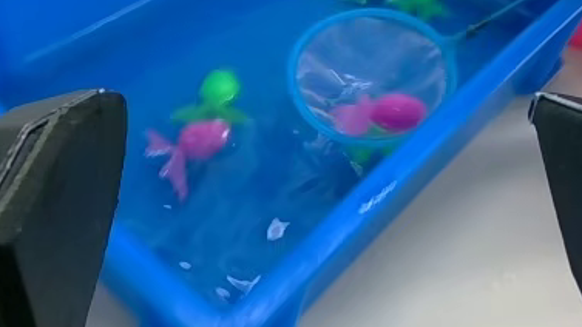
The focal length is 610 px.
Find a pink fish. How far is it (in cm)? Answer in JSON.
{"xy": [397, 111], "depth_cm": 26.1}
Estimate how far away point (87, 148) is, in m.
0.08
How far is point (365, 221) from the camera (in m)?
0.19
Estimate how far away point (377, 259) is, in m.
0.25
